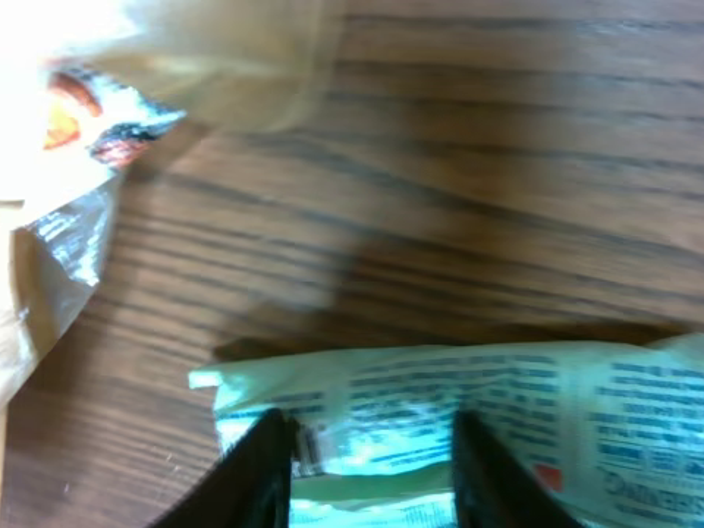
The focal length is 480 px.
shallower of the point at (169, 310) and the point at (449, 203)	The point at (449, 203).
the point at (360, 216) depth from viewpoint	0.102 meters.
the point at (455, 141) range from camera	0.093 meters.
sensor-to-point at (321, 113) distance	0.098 meters.
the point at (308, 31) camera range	0.093 meters.
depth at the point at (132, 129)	0.084 meters.
